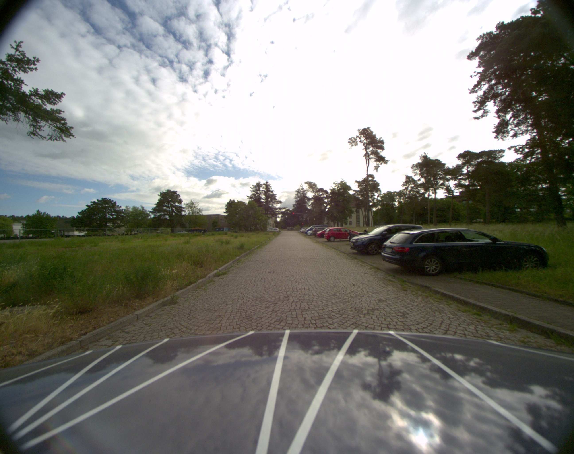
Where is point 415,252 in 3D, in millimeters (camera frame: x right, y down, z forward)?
(3920, 702, 6210)

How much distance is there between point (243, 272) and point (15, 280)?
5.75m

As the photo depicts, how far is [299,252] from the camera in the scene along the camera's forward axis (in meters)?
13.7

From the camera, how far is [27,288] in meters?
4.72

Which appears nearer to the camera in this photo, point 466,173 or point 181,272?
point 181,272

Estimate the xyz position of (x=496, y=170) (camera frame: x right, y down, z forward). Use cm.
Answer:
(4690, -1319, 4543)

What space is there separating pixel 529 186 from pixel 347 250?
18.3 metres

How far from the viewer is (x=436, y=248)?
20.0 feet

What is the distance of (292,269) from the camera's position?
820cm

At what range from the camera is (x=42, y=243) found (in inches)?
748

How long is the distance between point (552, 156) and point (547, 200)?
392 cm

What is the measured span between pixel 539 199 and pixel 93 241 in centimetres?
4618

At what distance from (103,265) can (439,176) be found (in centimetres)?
6716

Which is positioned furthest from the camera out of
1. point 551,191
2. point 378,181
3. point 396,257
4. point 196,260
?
point 378,181

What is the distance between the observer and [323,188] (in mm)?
65231

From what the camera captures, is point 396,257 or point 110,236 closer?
point 396,257

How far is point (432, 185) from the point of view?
5134 cm

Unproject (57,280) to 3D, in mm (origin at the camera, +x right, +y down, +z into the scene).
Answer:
(-5612, 1238, 4901)

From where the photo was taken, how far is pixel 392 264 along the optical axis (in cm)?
659

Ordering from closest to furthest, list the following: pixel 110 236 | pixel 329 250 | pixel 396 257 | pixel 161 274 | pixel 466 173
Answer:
1. pixel 161 274
2. pixel 396 257
3. pixel 329 250
4. pixel 110 236
5. pixel 466 173

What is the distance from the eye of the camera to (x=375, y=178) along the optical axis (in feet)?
211

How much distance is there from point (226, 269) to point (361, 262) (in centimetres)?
624

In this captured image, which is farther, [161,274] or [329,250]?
[329,250]
